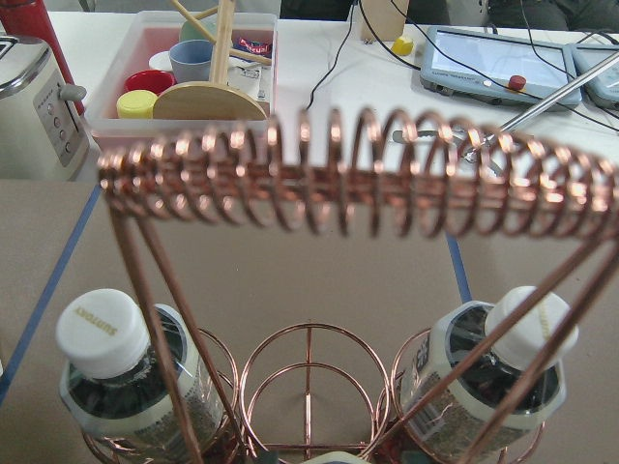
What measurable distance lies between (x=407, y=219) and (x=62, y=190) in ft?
1.743

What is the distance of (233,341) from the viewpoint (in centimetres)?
39.9

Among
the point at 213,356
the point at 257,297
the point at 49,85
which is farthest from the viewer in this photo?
the point at 49,85

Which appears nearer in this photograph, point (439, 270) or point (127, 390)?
point (127, 390)

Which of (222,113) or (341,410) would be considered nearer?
(341,410)

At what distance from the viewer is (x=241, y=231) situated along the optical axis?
1.588 feet

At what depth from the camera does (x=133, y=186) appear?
0.245 feet

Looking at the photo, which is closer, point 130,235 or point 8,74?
point 130,235

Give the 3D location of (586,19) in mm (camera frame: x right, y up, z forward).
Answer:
(1000, 777, 1614)

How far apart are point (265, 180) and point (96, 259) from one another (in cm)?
43.2

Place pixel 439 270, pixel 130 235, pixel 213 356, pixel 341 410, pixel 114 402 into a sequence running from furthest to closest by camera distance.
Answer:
pixel 439 270
pixel 213 356
pixel 341 410
pixel 114 402
pixel 130 235

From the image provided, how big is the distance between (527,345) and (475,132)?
0.387 ft

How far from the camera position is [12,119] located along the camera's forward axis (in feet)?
1.732

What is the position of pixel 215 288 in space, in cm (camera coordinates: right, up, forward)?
(-9.2, -5.2, 43.5)

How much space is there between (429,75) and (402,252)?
20.30 inches

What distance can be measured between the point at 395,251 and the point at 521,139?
397 mm

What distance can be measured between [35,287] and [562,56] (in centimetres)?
101.2

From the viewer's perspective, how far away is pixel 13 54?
0.553 meters

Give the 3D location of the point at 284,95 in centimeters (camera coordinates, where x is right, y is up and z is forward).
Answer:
(-4.7, 26.3, 84.8)

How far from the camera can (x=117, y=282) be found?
0.436 m

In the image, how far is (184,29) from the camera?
75.2 centimetres

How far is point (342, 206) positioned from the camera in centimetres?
7.7

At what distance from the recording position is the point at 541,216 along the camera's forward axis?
0.078m
